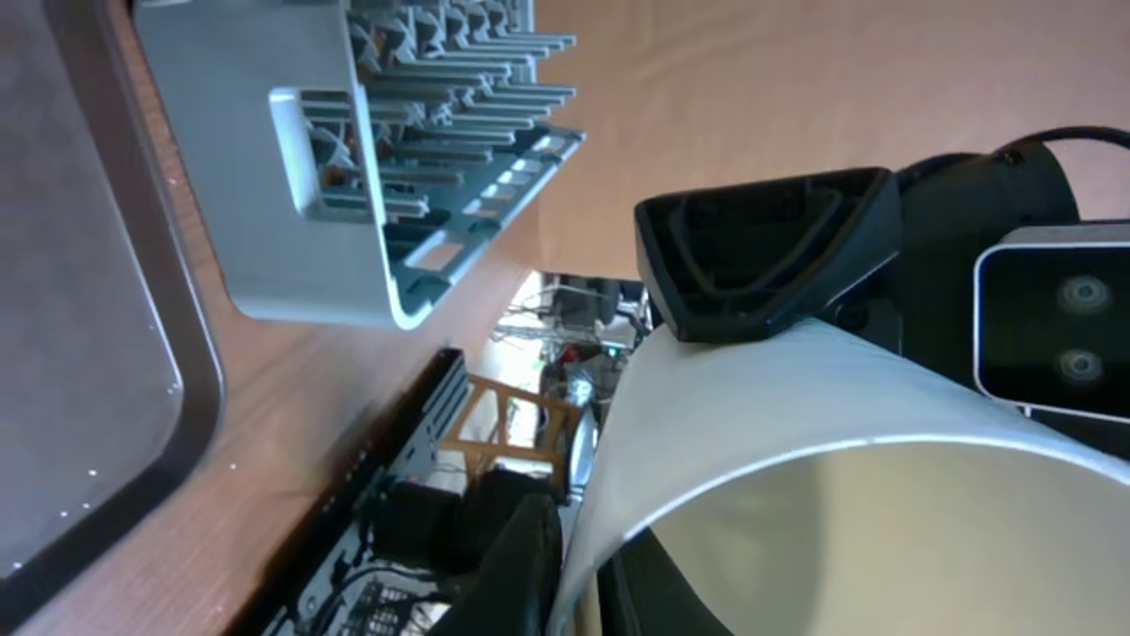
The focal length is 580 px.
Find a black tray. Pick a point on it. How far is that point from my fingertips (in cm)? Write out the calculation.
Where the fingertips would meet: pixel (563, 522), depth ≈ 9.5 cm
Black tray: pixel (112, 380), depth ≈ 25.7 cm
Forward = object depth − fingertip depth = 25.7 − 9.5 = 16.2 cm
Right of the fingertips ≈ -20.6 cm
Down from the fingertips ≈ -0.6 cm
Total distance = √(forward² + right² + down²) = √(16.2² + (-20.6)² + (-0.6)²) = 26.2 cm
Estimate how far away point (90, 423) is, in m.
0.250
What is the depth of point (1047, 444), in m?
0.063
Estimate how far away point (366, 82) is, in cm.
38.5
